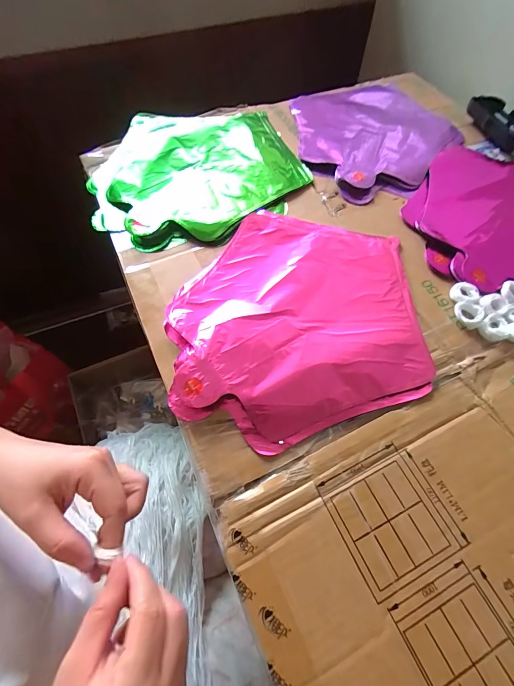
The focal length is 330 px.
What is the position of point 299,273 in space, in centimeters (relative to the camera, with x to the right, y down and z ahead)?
(4.4, -7.2, 34.3)

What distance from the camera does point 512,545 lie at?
0.780 ft

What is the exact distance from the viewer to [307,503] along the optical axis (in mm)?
252

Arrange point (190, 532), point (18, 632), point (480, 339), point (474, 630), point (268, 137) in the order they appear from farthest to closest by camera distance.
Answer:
point (268, 137), point (190, 532), point (480, 339), point (18, 632), point (474, 630)

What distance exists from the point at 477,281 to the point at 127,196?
1.326 ft

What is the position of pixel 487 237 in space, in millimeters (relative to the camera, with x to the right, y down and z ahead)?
(264, -121, 377)

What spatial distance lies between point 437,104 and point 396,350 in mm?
505

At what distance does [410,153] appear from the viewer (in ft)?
1.47

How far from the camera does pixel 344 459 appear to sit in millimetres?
266

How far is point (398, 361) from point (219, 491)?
19.0cm

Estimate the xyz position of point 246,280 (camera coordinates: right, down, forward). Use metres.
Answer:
(-0.011, -0.064, 0.337)

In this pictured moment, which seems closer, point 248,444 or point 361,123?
point 248,444

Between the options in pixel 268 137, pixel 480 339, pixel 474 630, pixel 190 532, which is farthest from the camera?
pixel 268 137

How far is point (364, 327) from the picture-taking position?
0.31m

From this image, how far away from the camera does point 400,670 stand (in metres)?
0.21

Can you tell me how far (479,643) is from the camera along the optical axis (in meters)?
0.21

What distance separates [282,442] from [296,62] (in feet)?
3.46

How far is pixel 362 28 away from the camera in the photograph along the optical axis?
0.85 meters

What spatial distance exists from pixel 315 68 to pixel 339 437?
1.07 meters

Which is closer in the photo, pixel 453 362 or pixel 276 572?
pixel 276 572

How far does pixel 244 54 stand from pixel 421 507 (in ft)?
3.34

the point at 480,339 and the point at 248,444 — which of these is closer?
the point at 248,444

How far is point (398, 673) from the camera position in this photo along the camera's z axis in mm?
207
